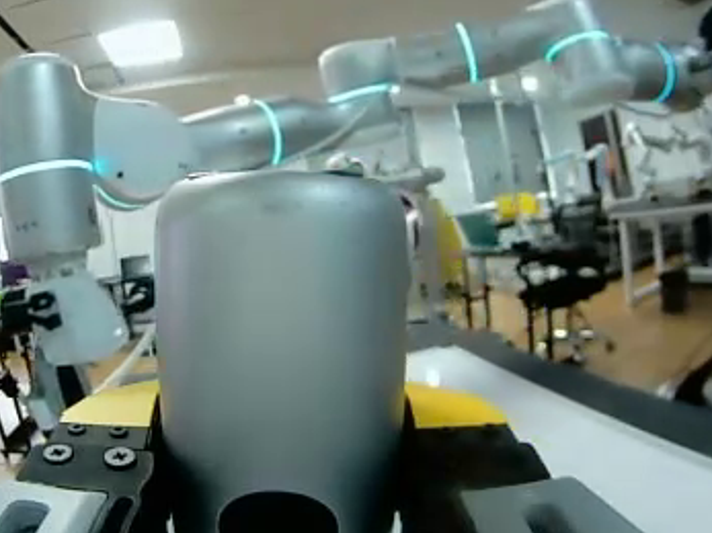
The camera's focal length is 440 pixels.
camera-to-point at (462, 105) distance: 4.90 meters
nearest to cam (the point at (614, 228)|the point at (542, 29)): the point at (542, 29)
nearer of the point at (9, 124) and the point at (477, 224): the point at (9, 124)
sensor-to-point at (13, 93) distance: 0.26 meters
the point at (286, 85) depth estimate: 4.13 meters
